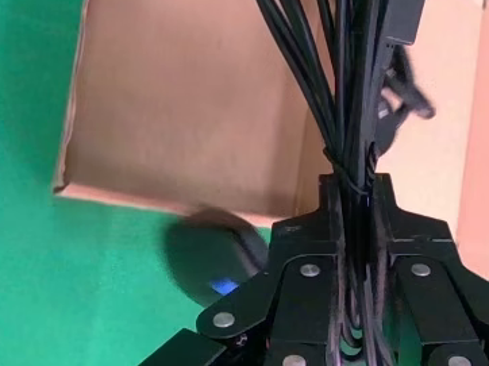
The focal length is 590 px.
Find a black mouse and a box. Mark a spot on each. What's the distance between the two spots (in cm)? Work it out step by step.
Black mouse: pixel (215, 249), depth ≈ 40.6 cm
Box: pixel (192, 131), depth ≈ 39.6 cm
Difference across the image ≈ 8.1 cm
Depth difference = 40.6 - 39.6 = 1.0 cm
Total distance = √(difference across the image² + depth difference²) = √(8.1² + 1.0²) = 8.2 cm
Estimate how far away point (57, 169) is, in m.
0.343
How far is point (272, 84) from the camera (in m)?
0.425
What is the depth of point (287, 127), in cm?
43.1
